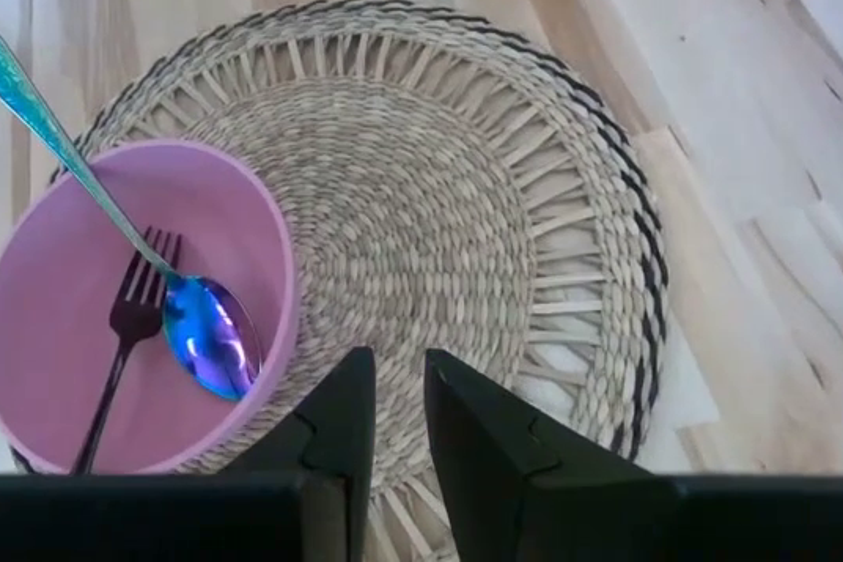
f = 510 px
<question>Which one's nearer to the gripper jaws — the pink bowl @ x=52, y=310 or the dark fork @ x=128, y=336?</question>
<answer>dark fork</answer>
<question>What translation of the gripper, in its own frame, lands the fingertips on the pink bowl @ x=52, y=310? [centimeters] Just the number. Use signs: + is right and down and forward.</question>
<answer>[-16.2, 4.7, 13.7]</answer>
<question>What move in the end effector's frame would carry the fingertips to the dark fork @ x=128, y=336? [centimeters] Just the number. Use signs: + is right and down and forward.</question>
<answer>[-12.1, 5.6, 12.7]</answer>
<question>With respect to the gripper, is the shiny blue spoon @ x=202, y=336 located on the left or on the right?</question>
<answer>left</answer>
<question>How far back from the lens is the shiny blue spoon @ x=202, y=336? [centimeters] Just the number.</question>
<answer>24.8</answer>
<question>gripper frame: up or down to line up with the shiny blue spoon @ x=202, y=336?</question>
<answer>down</answer>
